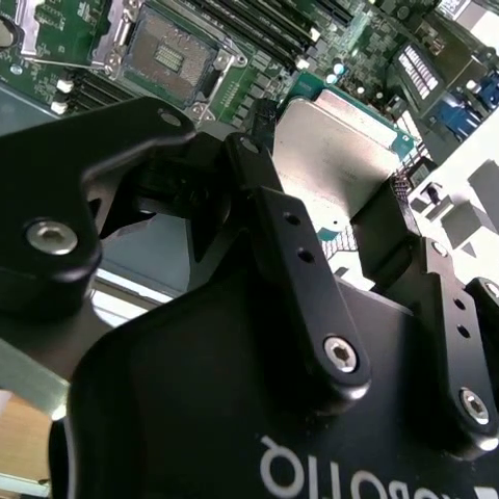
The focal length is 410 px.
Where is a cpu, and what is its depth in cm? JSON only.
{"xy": [331, 155], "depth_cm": 14.7}
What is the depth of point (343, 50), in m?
0.311
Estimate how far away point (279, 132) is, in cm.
14.3
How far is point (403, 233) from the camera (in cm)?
13.2
